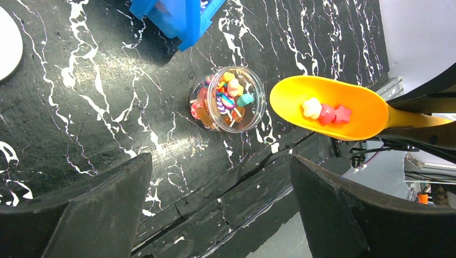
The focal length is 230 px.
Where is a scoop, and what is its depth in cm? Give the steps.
Location: (374, 116)
Edge pixels: (352, 140), (365, 88)
Size in the image = √((365 - 352)² + (140 - 88)²) = 54 px
Physical size ≈ 5.9 cm
Depth = focal length · physical size / size in the image = 230 · 5.9 / 54 = 25.1 cm
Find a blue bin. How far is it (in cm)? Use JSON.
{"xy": [178, 16], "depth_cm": 24.3}
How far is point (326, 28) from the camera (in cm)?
48.7
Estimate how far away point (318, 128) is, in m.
0.255
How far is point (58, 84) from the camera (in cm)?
23.5
